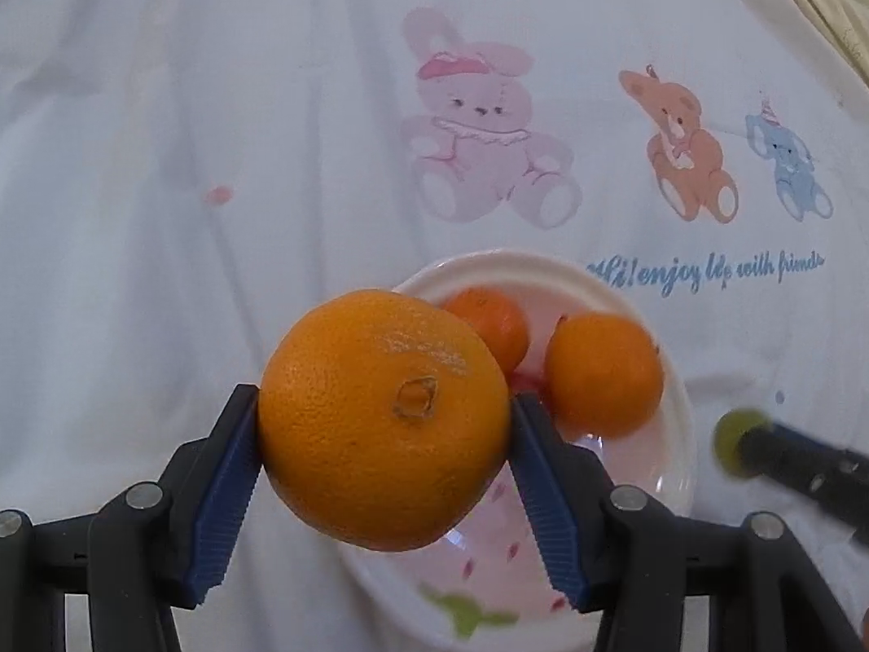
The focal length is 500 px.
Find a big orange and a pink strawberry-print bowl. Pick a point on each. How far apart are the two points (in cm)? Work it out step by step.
Big orange: pixel (384, 402), depth ≈ 9.7 cm
Pink strawberry-print bowl: pixel (474, 592), depth ≈ 19.0 cm
Difference across the image ≈ 12.5 cm
Depth difference = 19.0 − 9.7 = 9.3 cm
Distance = √(difference across the image² + depth difference²) = √(12.5² + 9.3²) = 15.6 cm
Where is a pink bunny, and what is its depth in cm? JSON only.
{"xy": [479, 159], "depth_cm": 28.4}
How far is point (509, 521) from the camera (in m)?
0.214
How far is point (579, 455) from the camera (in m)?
0.088
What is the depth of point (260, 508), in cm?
18.3
